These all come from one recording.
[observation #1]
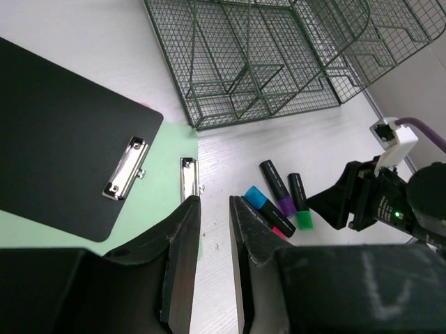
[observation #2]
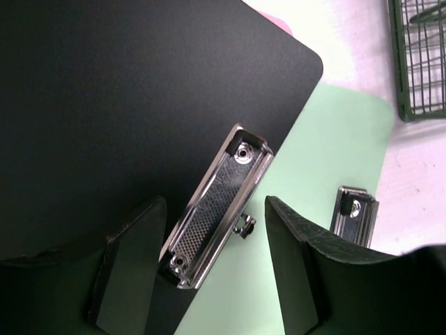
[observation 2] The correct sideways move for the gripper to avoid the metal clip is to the left.
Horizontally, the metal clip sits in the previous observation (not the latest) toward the left.
